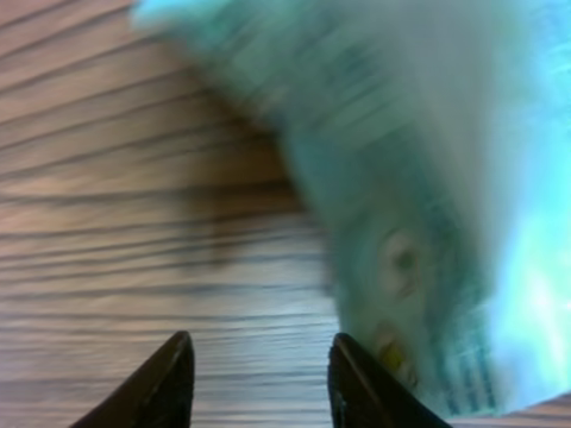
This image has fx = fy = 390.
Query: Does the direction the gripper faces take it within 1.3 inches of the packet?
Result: nope
